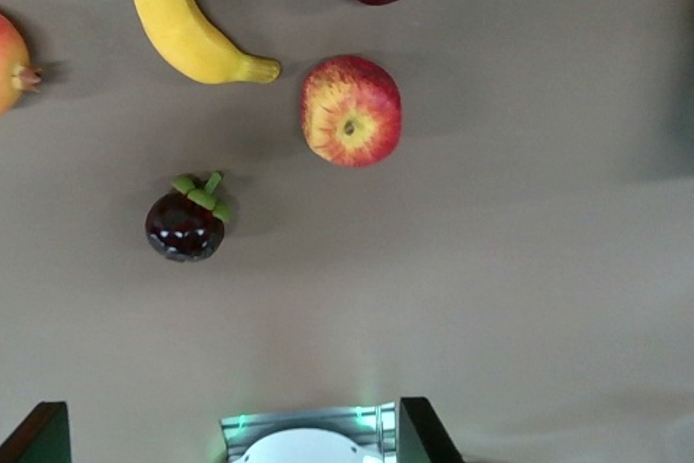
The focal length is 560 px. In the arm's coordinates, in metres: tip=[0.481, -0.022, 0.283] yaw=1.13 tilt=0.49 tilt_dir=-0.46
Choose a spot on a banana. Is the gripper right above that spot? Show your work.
Banana: pixel (184, 35)
Where the gripper would land: (260, 74)
Gap right in the image ≈ -0.048 m
Gap up in the image ≈ 0.034 m
Image right, in the arm's axes = (cos(yaw), sin(yaw)) = (cos(1.13), sin(1.13)) = (0.427, 0.904)
Image up, in the arm's axes = (-sin(yaw), cos(yaw)) = (-0.904, 0.427)
Move = gap right · image right + gap up · image up = -0.048 · (0.427, 0.904) + 0.034 · (-0.904, 0.427) = (-0.051, -0.029) m
Target = tip + move = (0.481, -0.022) + (-0.051, -0.029) = (0.430, -0.051) m
Length of the move = √((-0.051)² + (-0.029)²) = 0.059 m
Lined up (within 0.02 m)? 0.059 ≥ 0.02, so no
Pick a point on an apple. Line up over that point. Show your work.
Apple: pixel (350, 99)
Where the gripper would land: (260, 74)
Gap right in the image ≈ 0.058 m
Gap up in the image ≈ 0.000 m
Image right, in the arm's axes = (cos(yaw), sin(yaw)) = (cos(1.13), sin(1.13)) = (0.427, 0.904)
Image up, in the arm's axes = (-sin(yaw), cos(yaw)) = (-0.904, 0.427)
Move = gap right · image right + gap up · image up = 0.058 · (0.427, 0.904) + 0.000 · (-0.904, 0.427) = (0.025, 0.052) m
Target = tip + move = (0.481, -0.022) + (0.025, 0.052) = (0.506, 0.030) m
Length of the move = √(0.025² + 0.052²) = 0.058 m
Lined up before moving (within 0.02 m)? 0.058 ≥ 0.02, so no
